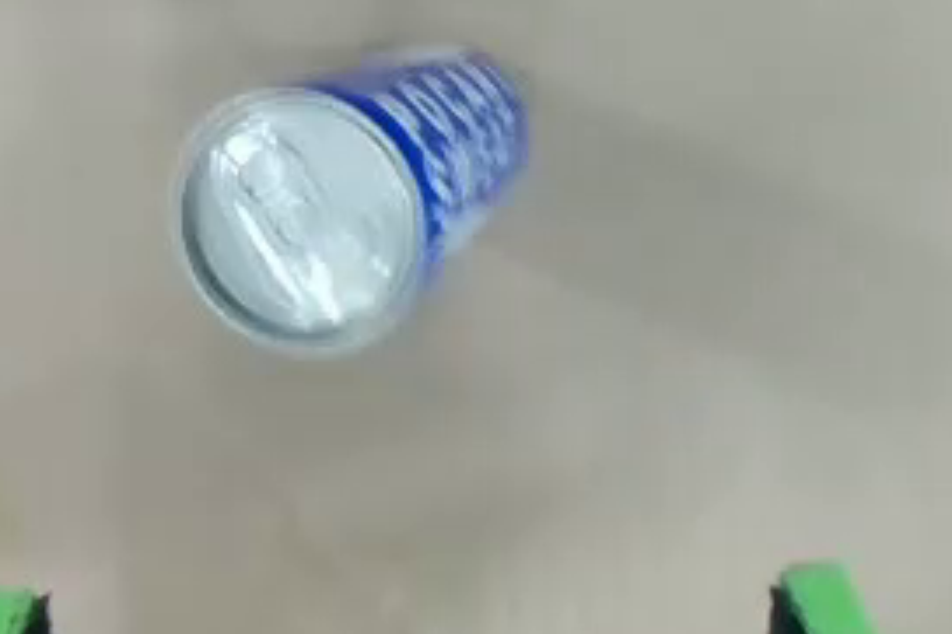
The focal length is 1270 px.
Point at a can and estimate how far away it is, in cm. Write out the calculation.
Location: (327, 190)
Edges: (327, 80), (390, 327)
Size in the image = √((390 − 327)² + (327 − 80)²) = 255 px
Physical size ≈ 5.0 cm
Distance from the camera = focal length × physical size / size in the image = 1270 × 5.0 / 255 = 24.9 cm
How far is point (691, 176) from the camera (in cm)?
35.5
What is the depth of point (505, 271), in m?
0.375
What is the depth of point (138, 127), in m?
0.392
